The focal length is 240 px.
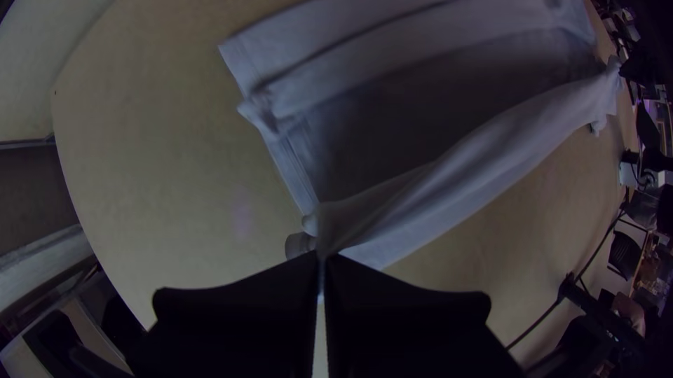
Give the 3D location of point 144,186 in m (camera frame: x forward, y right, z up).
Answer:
(0.205, -0.185, 0.006)

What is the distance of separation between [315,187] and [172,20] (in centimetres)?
24.7

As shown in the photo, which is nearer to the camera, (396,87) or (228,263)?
(396,87)

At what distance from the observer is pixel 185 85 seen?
190mm

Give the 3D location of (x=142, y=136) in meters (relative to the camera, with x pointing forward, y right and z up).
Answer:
(0.197, -0.185, 0.058)

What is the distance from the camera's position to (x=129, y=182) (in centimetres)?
20.4

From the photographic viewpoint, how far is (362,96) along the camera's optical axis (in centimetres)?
18.6

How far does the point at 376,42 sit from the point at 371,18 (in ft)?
0.09

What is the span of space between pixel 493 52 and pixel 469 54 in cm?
3.7

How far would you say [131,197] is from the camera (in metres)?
0.21

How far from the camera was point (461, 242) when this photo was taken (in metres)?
0.21

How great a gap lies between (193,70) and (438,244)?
28.9cm

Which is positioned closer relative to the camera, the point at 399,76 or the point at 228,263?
the point at 399,76

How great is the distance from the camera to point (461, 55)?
17.7 centimetres

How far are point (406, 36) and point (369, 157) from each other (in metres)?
0.12

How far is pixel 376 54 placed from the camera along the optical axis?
178 millimetres

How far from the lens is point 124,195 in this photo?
8.14 inches

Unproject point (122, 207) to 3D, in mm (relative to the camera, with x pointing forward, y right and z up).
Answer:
(209, -229, -18)

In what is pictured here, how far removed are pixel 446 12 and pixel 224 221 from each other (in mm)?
299

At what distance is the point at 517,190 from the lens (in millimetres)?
200
